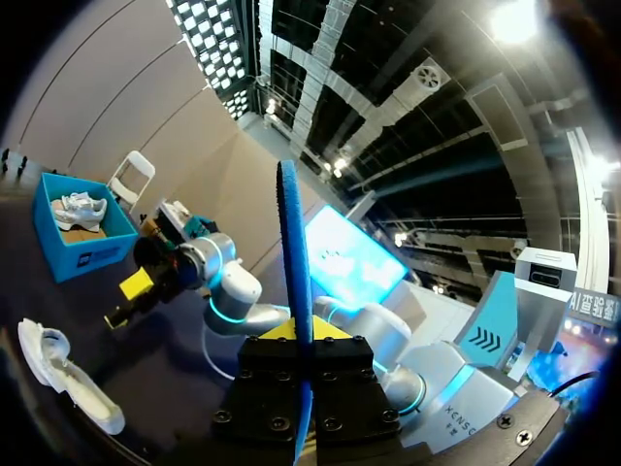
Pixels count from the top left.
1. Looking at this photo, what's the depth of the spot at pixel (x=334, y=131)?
7.31 m
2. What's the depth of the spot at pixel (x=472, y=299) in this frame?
6.68 m
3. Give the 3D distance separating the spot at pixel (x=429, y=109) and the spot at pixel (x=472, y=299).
7.86 m
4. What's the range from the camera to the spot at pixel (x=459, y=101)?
2.93 m
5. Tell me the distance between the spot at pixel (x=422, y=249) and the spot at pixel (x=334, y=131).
6.55 m
